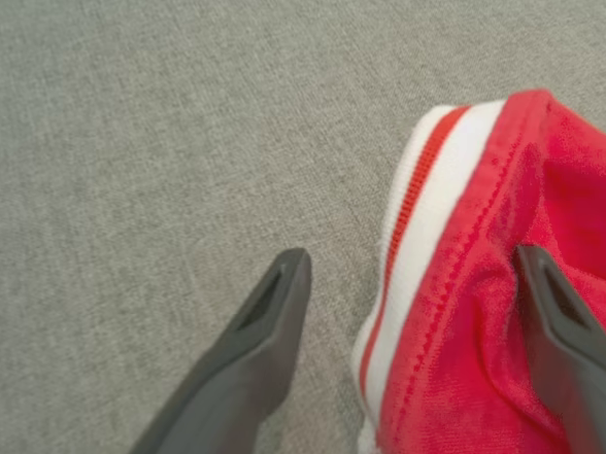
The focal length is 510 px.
Operator: How distant is the surface at x=94, y=364 from the surface at x=554, y=291?
a. 0.107 metres
b. 0.054 metres
c. 0.213 metres
d. 0.027 metres
Robot: a.
Operator: How distant is the surface at x=295, y=215 from the surface at x=471, y=205?
a. 0.074 metres
b. 0.038 metres
Robot: a.
Operator: How distant is the surface at x=323, y=262 from the surface at x=480, y=69?
a. 0.105 metres
b. 0.058 metres
c. 0.190 metres
d. 0.032 metres
Robot: a.
